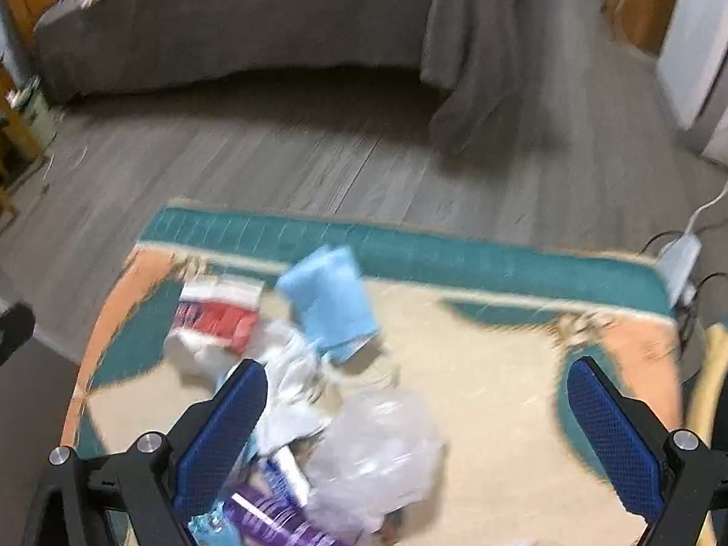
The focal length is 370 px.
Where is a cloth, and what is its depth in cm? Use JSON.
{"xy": [331, 298], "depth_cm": 24.4}
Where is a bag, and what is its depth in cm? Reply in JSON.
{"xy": [379, 459], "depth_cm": 17.7}
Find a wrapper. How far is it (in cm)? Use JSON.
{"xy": [215, 316], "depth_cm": 24.1}
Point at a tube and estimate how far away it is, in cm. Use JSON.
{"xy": [294, 532], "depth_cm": 16.7}
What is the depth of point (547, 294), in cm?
26.6
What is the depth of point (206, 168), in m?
0.710
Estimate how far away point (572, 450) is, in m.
0.210
